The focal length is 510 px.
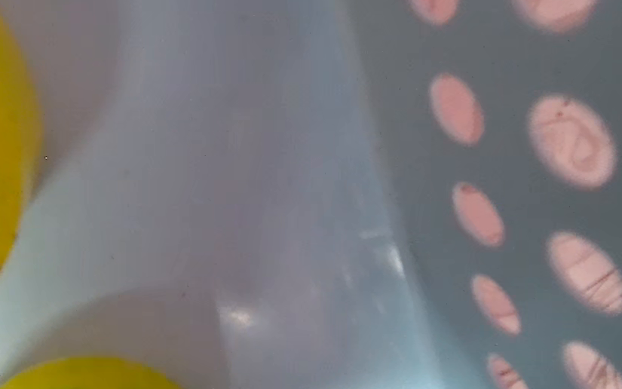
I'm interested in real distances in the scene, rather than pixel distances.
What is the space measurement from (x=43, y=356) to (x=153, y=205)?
33 millimetres

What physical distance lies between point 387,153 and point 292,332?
0.116 feet

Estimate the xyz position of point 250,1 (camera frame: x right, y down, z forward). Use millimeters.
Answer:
(-9, -27, 75)

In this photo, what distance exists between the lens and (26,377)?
80mm

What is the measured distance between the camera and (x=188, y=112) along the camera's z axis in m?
0.077

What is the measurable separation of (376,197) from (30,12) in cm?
6.3

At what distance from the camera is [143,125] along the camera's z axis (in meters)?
0.075

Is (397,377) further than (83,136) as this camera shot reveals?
Yes

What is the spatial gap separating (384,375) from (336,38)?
0.211ft

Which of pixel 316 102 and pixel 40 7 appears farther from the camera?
pixel 316 102

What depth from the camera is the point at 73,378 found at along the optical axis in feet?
0.262

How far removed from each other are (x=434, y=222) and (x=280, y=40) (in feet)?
0.120

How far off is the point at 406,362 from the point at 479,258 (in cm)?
3.7

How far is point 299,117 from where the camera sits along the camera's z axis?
0.084m

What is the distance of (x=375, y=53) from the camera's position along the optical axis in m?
0.081

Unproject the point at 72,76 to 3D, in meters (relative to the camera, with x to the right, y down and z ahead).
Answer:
(-0.035, -0.016, 0.068)

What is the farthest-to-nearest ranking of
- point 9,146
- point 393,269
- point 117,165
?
point 393,269
point 117,165
point 9,146

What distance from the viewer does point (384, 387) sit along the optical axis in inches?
4.40

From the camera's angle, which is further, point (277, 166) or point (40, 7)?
point (277, 166)

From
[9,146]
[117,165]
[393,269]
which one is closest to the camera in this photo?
[9,146]

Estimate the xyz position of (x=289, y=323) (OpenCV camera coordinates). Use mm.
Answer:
(-5, 22, 98)

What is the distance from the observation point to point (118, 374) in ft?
0.276

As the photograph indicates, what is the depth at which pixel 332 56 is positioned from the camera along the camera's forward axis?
0.272 ft
